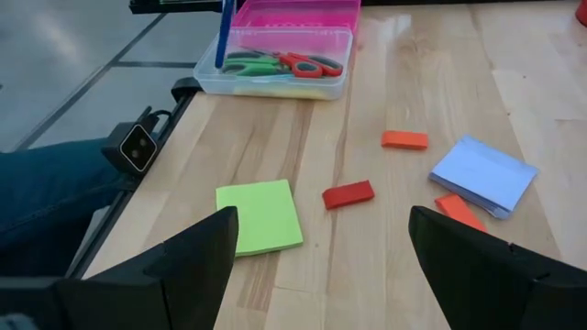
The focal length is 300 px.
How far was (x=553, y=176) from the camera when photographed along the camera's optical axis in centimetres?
29.1

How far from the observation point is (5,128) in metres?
1.81

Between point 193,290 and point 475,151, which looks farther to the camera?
point 475,151

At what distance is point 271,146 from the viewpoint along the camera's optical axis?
36.1 cm

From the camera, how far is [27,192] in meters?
0.62

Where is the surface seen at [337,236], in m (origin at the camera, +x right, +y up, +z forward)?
(0.041, -0.064, 0.278)

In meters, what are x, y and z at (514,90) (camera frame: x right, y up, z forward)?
(0.280, 0.098, 0.374)

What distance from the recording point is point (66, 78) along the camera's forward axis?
2132 mm

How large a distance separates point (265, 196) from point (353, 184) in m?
0.09

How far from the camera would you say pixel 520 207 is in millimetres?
275

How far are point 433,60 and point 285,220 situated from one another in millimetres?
332

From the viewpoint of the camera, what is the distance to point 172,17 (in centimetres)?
258.9

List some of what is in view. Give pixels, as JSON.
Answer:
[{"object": "blue pen", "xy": [222, 37]}, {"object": "clear box", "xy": [274, 63]}]

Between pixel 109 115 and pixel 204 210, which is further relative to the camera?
pixel 109 115

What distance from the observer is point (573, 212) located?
26.6cm

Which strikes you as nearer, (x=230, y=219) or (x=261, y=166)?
(x=230, y=219)

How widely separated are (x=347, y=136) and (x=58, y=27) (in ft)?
11.52

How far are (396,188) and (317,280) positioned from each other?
0.12 m
